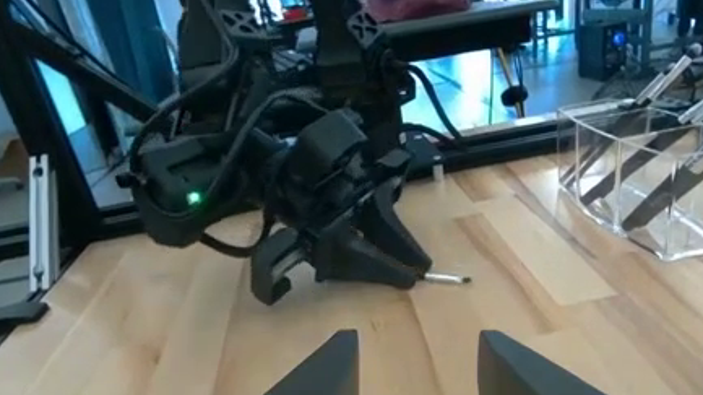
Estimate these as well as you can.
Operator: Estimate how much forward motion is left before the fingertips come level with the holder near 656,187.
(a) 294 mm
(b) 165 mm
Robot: (a) 294 mm
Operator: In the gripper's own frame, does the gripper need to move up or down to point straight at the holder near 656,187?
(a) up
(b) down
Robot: (b) down
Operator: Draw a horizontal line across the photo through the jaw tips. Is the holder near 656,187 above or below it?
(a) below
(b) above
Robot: (b) above
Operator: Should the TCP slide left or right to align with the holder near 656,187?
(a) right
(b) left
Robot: (a) right
